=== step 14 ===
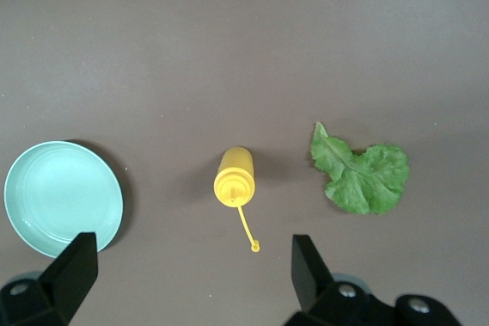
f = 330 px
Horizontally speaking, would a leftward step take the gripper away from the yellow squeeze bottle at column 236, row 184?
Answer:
Yes.
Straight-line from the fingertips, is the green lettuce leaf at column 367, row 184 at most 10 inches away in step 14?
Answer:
No.
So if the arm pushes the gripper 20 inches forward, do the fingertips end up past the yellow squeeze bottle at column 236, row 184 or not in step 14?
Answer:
Yes.
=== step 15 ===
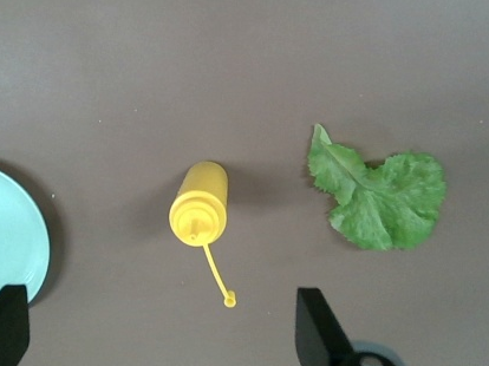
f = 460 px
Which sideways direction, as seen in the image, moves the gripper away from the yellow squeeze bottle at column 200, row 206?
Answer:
Left.
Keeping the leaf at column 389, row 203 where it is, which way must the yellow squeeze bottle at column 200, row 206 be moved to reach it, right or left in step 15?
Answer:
Right.
